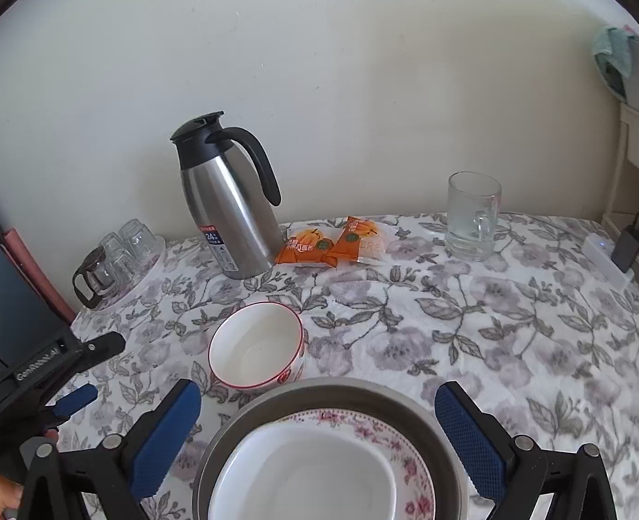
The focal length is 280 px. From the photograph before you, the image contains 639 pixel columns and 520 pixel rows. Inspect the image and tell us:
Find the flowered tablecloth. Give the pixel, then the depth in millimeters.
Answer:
(517,324), 280 millimeters

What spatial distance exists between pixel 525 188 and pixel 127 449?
2.114ft

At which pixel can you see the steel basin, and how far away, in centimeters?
(445, 480), 14.7 centimeters

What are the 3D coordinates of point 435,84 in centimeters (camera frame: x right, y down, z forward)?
(19.1, -30.1, 37.9)

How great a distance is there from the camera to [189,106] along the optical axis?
0.46m

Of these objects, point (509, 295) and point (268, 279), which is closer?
point (509, 295)

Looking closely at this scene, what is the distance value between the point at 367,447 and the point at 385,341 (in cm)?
19.7

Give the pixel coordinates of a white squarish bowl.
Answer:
(306, 494)

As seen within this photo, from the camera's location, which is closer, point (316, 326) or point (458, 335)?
point (458, 335)

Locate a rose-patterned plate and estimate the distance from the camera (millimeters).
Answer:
(418, 494), 151 millimeters

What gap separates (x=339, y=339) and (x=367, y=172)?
32.2 cm

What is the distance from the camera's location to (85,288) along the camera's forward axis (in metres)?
0.52

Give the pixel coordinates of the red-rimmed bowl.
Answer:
[258,352]

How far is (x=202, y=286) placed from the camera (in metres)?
0.49

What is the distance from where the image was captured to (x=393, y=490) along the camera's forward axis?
0.11 meters

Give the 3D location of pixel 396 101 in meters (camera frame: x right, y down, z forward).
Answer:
(0.129, -0.273, 0.415)

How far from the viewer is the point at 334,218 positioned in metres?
0.55

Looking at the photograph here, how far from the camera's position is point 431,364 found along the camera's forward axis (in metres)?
0.28

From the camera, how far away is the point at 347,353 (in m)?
0.32

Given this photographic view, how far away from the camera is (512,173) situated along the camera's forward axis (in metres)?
0.44

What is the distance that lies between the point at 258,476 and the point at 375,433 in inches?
4.06

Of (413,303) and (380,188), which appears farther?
(380,188)
